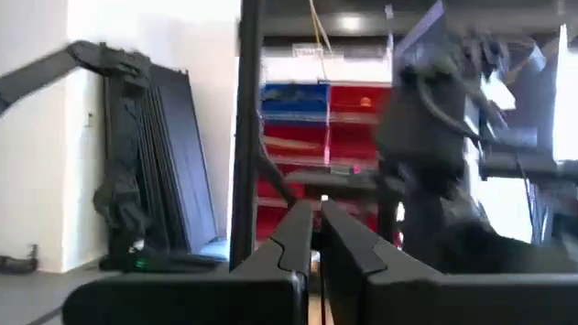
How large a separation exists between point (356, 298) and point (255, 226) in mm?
451

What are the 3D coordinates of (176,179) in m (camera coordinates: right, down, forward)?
(-0.841, 0.130, 2.202)

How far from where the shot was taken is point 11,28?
1.827 meters

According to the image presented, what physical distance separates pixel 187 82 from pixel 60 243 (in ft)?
5.073

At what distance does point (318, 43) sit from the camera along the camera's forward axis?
2563 mm

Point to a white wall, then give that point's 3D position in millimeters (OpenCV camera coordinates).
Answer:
(31,135), at (-1647, -170, 1870)

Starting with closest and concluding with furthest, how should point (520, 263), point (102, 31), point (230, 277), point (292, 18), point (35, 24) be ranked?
point (230, 277)
point (520, 263)
point (35, 24)
point (102, 31)
point (292, 18)

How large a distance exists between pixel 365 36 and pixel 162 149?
6.270 ft

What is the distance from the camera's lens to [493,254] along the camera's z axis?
0.175 m

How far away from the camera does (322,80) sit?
2219 mm

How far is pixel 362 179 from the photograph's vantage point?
2.724 feet

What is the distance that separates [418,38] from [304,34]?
1676mm

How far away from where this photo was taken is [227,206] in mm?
2821

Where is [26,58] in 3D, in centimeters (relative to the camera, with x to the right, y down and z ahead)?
(-164.0, -65.1, 182.8)

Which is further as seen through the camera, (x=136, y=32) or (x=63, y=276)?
(x=136, y=32)

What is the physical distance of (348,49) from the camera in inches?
99.13

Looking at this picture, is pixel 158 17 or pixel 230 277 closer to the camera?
pixel 230 277

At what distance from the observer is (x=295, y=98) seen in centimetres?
214.0
